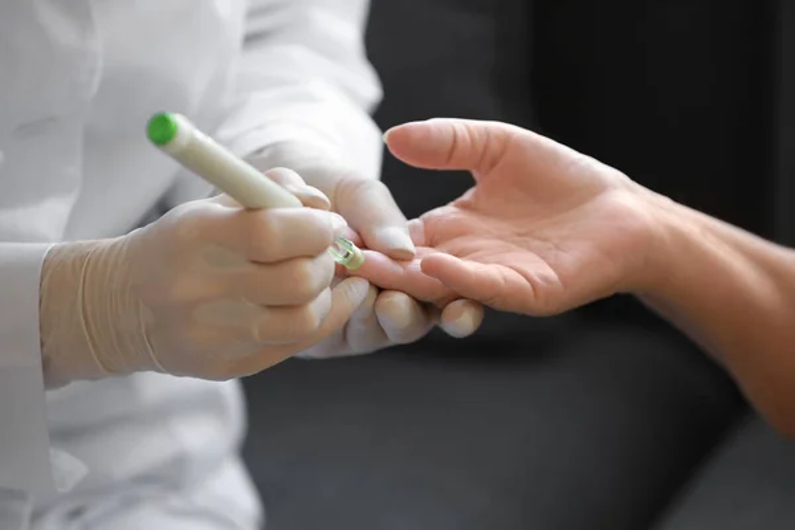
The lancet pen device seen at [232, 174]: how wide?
0.017 meters
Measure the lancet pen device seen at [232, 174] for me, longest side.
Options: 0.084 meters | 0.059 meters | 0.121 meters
0.121 meters
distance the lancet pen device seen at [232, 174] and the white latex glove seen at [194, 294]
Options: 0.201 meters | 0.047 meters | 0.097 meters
0.097 meters
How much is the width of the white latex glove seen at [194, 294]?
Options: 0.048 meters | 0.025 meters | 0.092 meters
0.092 meters
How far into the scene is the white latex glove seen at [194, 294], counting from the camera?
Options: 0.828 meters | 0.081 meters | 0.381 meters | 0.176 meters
0.828 meters
